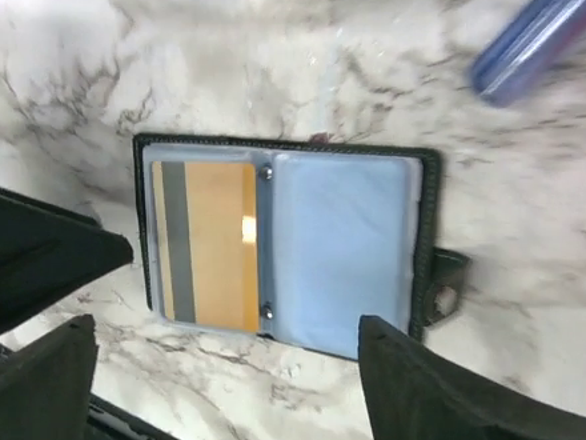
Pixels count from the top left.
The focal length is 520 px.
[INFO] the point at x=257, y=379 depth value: 11.3 inches.
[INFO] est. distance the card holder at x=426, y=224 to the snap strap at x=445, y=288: 1.1 inches.
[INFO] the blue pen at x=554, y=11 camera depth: 7.0 inches.
